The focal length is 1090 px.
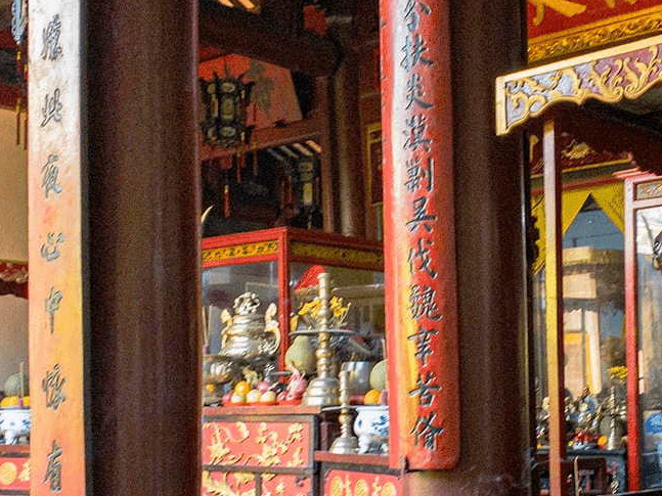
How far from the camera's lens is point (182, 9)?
2.86 meters

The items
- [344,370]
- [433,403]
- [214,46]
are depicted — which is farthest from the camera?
[214,46]

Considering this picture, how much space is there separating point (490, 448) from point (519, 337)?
385mm

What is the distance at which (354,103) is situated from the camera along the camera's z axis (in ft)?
31.2

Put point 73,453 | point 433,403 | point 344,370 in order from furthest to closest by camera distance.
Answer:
point 344,370
point 433,403
point 73,453

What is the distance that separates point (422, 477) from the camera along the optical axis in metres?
3.52

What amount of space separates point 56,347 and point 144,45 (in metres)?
0.75

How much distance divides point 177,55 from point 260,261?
6117 millimetres

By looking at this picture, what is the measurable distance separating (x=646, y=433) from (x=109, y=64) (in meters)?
4.36

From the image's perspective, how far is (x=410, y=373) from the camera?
3520mm

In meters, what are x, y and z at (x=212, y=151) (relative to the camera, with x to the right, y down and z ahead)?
(-1.06, -0.86, 10.46)

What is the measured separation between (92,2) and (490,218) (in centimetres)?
143

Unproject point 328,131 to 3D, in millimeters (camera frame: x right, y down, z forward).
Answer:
(4, -983, 9595)

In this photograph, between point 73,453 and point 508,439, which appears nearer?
point 73,453

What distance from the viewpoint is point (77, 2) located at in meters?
2.74

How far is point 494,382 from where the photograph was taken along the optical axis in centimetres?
351

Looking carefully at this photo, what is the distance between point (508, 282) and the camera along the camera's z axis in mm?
3568

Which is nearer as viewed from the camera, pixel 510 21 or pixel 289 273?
pixel 510 21

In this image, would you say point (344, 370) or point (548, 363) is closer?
point (548, 363)

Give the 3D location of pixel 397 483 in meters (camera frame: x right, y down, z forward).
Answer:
(0.27, 0.95, 4.35)

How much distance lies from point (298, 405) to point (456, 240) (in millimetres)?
2073

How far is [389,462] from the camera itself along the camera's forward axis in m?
4.35

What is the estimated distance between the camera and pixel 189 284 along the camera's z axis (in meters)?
2.76
